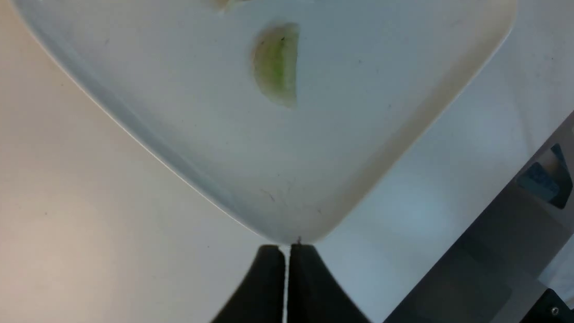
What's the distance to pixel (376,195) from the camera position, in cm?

The range from the camera to pixel (376,195) is 31.9 centimetres.

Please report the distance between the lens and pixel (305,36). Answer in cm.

Pixel (305,36) sits 28.5 centimetres from the camera.

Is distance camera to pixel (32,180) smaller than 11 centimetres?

nope

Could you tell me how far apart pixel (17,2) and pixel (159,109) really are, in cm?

As the crow flies, pixel (17,2) to pixel (159,109) is 8.5 centimetres.

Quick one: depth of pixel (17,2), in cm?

In this image, the depth of pixel (17,2) is roughly 22.9 centimetres.

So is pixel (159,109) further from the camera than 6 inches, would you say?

yep

